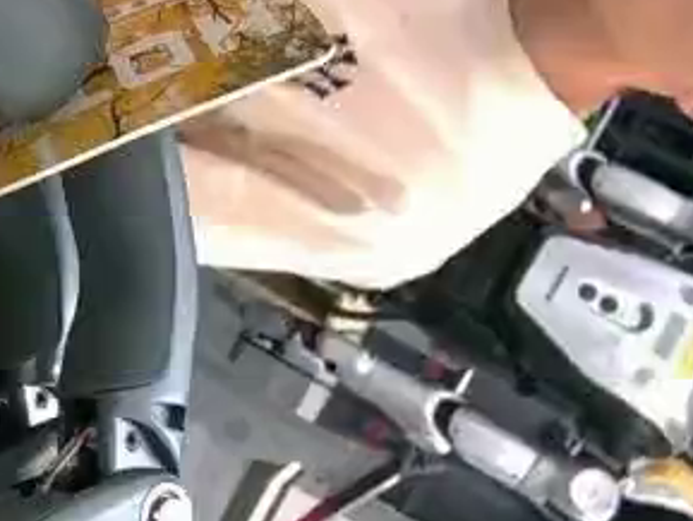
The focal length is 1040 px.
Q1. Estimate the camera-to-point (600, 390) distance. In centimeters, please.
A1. 188

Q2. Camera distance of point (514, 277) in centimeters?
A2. 194

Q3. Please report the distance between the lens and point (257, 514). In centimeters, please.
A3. 647

